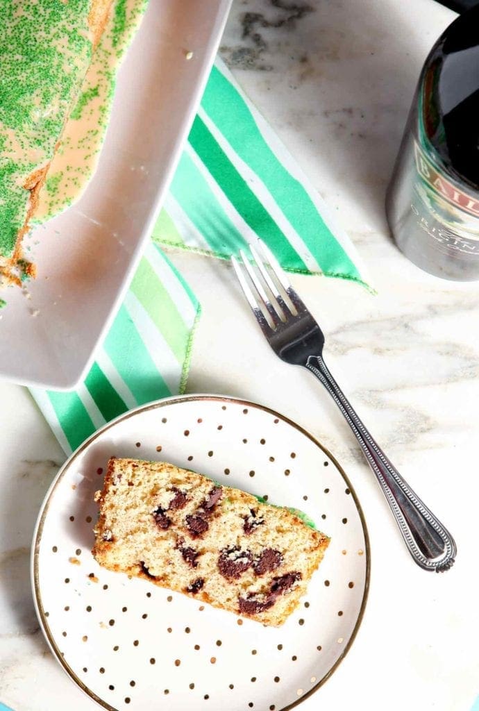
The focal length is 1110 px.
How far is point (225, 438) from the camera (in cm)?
51.9
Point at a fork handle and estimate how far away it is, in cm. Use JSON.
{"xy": [395, 487], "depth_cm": 51.7}
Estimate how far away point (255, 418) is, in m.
0.515
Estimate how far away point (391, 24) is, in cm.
53.0
